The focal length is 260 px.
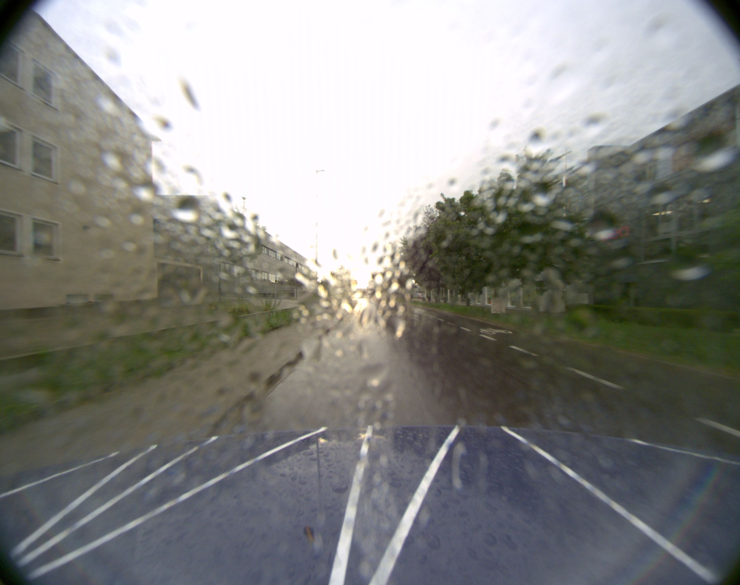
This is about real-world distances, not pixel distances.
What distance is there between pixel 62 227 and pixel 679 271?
26825mm

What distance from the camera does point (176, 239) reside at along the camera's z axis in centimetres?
2557

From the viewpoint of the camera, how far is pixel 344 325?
530 inches

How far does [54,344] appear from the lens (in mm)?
5175

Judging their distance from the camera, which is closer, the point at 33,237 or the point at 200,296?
the point at 33,237

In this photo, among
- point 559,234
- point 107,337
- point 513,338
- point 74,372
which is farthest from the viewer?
point 559,234

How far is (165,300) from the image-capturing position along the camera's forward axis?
17.1 metres

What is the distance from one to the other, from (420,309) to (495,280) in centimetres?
1452

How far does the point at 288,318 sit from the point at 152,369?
7.31 meters

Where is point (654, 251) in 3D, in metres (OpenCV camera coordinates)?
(16.20, -2.51, 14.89)

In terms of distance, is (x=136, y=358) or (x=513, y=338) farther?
(x=513, y=338)

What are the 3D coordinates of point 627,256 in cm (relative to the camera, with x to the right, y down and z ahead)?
(1274, -190, 1290)

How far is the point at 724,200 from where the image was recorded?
370 inches

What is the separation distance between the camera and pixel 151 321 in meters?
8.65

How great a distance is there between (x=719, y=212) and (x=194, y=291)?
29492mm

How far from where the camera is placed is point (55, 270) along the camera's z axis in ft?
37.5

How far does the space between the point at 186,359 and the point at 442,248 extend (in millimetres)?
11969

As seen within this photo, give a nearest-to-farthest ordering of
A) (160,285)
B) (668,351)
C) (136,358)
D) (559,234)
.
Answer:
(136,358), (668,351), (559,234), (160,285)

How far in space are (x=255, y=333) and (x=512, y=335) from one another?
362 inches

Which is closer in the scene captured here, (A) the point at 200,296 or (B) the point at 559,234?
(B) the point at 559,234

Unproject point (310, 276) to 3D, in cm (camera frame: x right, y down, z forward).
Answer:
(-702, -215, 2976)

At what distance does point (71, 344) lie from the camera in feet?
16.8

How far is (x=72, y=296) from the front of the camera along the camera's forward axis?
12.1 m
